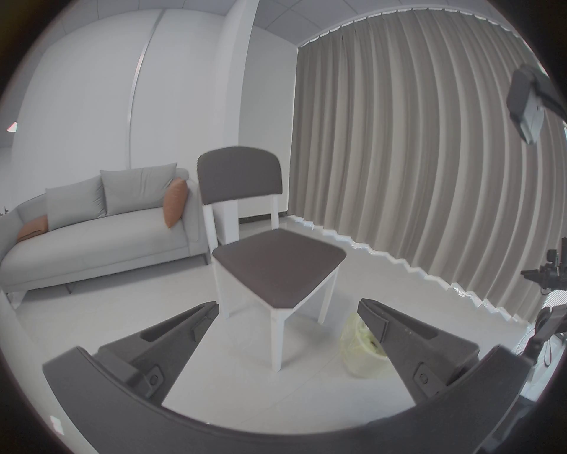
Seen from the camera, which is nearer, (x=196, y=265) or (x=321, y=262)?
(x=321, y=262)

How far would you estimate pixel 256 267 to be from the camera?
1.407 feet

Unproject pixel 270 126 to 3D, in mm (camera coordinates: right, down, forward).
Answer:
(-165, -1410, 1886)

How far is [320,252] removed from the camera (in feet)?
1.732

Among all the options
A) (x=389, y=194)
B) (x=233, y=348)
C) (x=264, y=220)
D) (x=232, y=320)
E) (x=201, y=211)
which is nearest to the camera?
(x=233, y=348)

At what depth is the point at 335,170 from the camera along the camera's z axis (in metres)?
1.685

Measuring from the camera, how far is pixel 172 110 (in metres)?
1.139

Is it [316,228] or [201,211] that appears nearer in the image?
[201,211]

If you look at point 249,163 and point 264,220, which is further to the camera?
point 264,220

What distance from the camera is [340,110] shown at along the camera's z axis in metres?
1.443

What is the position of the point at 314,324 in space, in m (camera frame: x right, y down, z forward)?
(0.163, 0.488, 0.689)

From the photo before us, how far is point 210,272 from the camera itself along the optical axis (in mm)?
1037

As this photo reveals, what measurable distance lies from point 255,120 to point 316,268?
2.054m

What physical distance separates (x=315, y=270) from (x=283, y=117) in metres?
2.307

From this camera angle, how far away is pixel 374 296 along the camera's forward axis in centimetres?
86.4

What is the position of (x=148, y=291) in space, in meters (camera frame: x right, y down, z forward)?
(-0.868, 0.413, 0.741)

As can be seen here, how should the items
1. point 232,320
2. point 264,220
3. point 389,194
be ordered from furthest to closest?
point 264,220 > point 389,194 > point 232,320

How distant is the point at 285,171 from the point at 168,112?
1.704m

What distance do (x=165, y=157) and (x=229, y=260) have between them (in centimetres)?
158.6

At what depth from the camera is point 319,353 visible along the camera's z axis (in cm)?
53.4

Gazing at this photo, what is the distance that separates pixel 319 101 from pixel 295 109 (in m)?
0.483

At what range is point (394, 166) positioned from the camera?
117.2cm

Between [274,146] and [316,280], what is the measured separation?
2088mm
